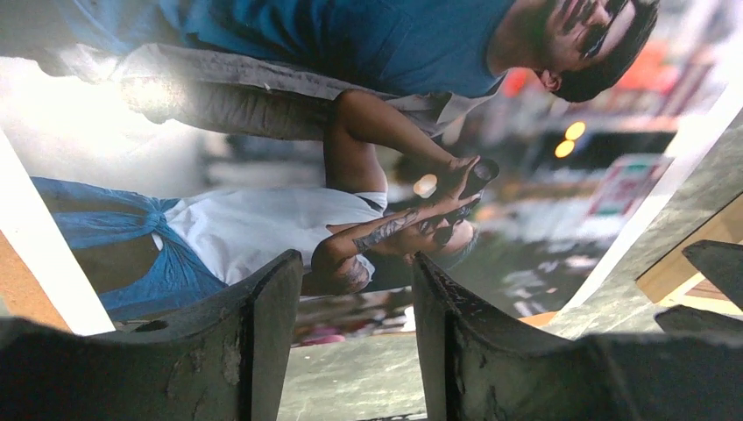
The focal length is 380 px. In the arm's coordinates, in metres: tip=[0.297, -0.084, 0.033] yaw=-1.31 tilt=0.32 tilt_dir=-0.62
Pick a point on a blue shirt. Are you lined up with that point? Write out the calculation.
Blue shirt: pixel (403, 47)
Spot straight below the gripper: (344, 221)
Error right in the picture: about 0.022 m
Error up in the picture: about 0.073 m
Picture right, in the arm's axes = (cos(yaw), sin(yaw)) = (cos(-1.31), sin(-1.31)) = (0.258, -0.966)
Picture up, in the arm's axes = (-sin(yaw), cos(yaw)) = (0.966, 0.258)
Move = error right * picture right + error up * picture up = 0.022 * (0.258, -0.966) + 0.073 * (0.966, 0.258) = (0.076, -0.002) m
Goal = tip + move = (0.297, -0.084) + (0.076, -0.002) = (0.373, -0.086) m
Distance to move = sqrt(0.076^2 + (-0.002)^2) = 0.076 m
Lined up (within 0.02 m)? 0.076 >= 0.02, so no
